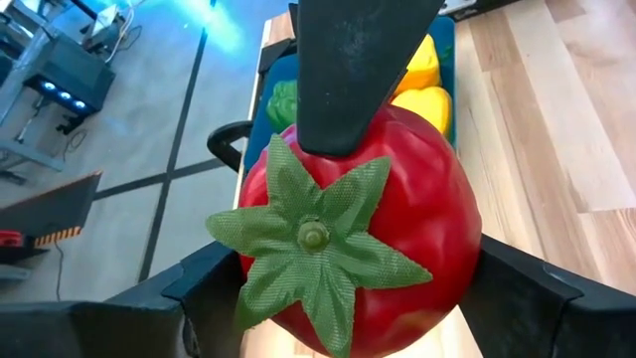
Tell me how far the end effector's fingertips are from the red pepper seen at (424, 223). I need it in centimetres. Around 4.1cm
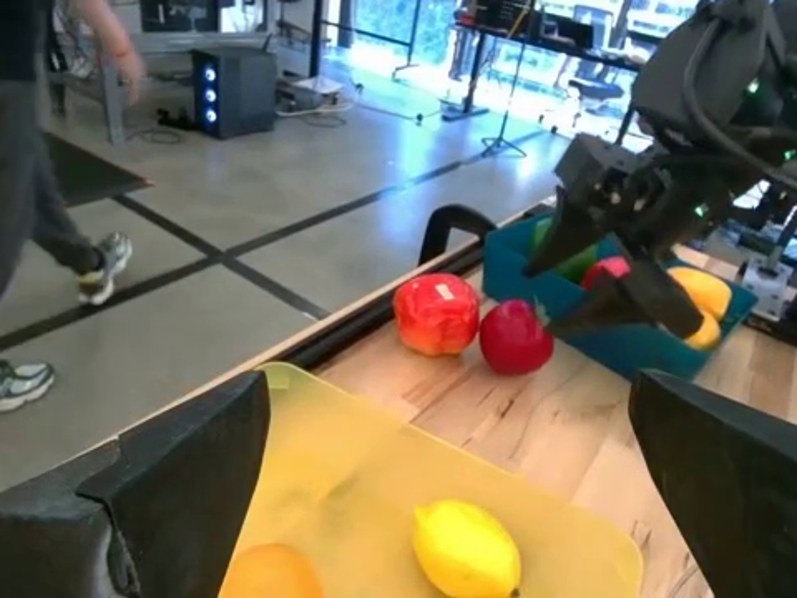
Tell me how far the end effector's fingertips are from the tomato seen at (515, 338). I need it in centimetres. Around 35.9cm
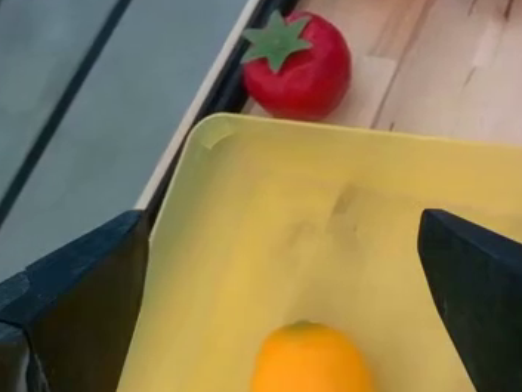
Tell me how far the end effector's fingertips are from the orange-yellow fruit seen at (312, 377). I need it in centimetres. Around 12.9cm
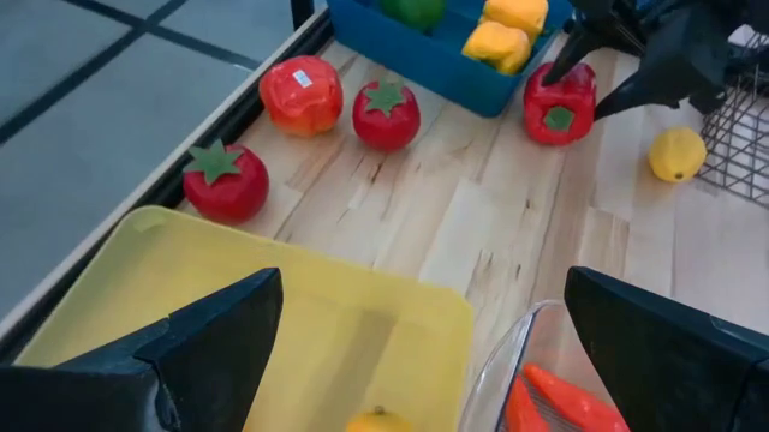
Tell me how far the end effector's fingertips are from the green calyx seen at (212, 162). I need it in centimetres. Around 25.6cm
